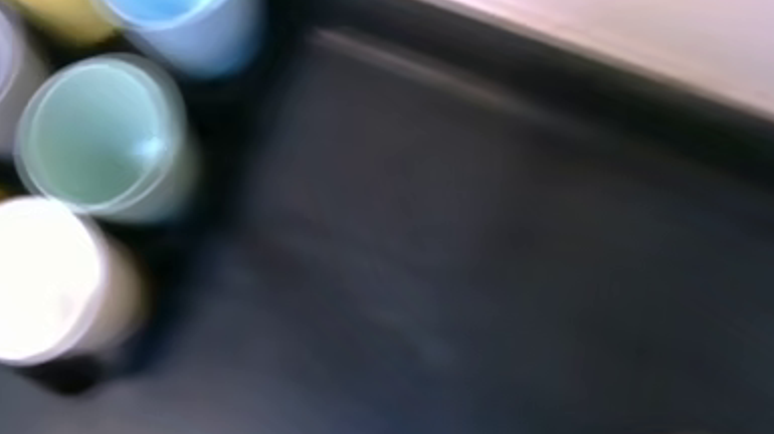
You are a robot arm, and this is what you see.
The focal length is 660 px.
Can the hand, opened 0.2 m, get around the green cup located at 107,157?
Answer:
yes
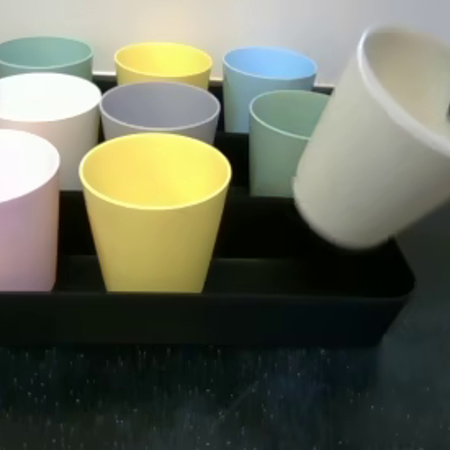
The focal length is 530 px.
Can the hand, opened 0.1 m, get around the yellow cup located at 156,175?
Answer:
yes
